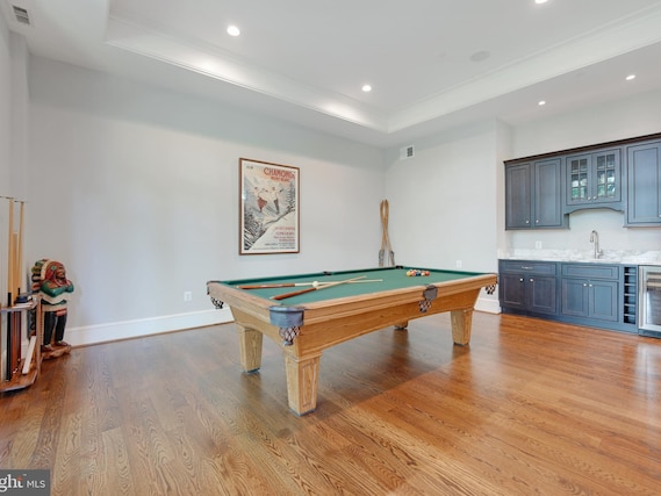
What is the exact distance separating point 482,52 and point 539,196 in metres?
2.27

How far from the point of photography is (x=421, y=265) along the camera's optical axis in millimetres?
5898

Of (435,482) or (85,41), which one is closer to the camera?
(435,482)

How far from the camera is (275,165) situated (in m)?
4.86

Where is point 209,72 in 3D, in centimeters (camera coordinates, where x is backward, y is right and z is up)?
(-364, -136, 199)

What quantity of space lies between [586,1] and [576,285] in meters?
3.19

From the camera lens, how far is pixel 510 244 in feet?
16.9

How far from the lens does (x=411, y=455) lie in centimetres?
164

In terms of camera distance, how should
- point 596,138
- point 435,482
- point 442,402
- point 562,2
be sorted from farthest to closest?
point 596,138
point 562,2
point 442,402
point 435,482

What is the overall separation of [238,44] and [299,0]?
99 centimetres

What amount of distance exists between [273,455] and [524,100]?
194 inches

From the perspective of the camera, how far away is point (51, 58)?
3390 mm

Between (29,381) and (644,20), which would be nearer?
(29,381)

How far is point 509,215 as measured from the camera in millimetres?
4937

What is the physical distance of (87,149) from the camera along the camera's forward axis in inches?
140

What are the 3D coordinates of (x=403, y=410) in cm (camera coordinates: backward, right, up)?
(-210, 49, -108)

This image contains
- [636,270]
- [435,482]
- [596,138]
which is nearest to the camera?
[435,482]

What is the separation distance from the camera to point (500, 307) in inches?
191

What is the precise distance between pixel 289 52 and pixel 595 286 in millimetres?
4775

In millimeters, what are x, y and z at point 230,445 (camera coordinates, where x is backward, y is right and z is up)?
(-1767, -546, -1088)

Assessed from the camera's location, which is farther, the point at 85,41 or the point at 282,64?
the point at 282,64

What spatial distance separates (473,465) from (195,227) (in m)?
3.87

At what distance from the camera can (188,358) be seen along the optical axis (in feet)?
10.2
